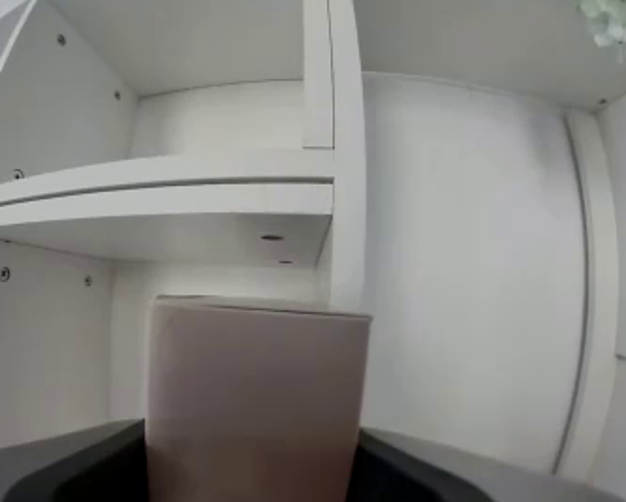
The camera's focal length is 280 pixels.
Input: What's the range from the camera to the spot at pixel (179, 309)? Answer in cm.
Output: The spot at pixel (179, 309) lies at roughly 6.5 cm from the camera.
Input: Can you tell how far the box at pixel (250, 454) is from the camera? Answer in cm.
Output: The picture puts the box at pixel (250, 454) at a depth of 6.3 cm.
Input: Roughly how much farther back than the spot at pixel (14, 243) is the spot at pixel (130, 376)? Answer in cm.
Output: Along the depth axis, the spot at pixel (130, 376) lies beyond the spot at pixel (14, 243) by 14.7 cm.
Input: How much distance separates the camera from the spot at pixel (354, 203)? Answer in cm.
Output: The camera sees the spot at pixel (354, 203) at a depth of 13.4 cm.
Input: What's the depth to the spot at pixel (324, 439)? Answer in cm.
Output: From the viewpoint of this photo, the spot at pixel (324, 439) is 6.7 cm away.
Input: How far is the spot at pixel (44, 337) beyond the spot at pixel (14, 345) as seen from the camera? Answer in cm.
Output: Relative to the camera, the spot at pixel (44, 337) is deeper than the spot at pixel (14, 345) by 4.2 cm.
